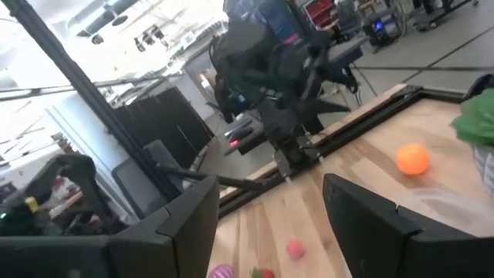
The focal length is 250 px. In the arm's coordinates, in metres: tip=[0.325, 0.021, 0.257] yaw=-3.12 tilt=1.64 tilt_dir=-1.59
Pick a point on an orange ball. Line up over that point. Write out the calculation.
Orange ball: at (412, 155)
Going straight down, the gripper lands: below the picture
Offset right in the picture ≈ 0.194 m
Offset up in the picture ≈ 0.316 m
Picture right, in the arm's axes = (cos(yaw), sin(yaw)) = (cos(-3.12), sin(-3.12)) = (-1.000, -0.022)
Picture up, in the arm's axes = (-sin(yaw), cos(yaw)) = (0.022, -1.000)
Move = offset right * picture right + offset up * picture up = 0.194 * (-1.000, -0.022) + 0.316 * (0.022, -1.000) = (-0.187, -0.320) m
Goal = tip + move = (0.325, 0.021) + (-0.187, -0.320) = (0.138, -0.299) m
Distance to move = sqrt((-0.187)^2 + (-0.320)^2) = 0.371 m
Lined up before moving (within 0.02 m)? 0.371 >= 0.02, so no
